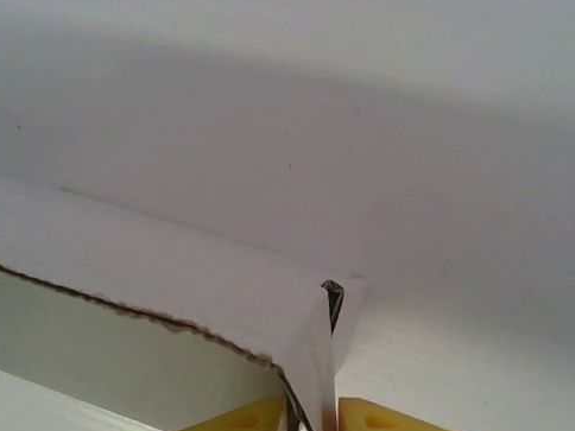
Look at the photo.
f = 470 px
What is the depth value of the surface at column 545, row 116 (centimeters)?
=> 17.7cm from the camera.
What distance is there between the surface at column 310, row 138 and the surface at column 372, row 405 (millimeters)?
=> Close to 135mm.
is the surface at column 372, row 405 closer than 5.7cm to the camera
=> no
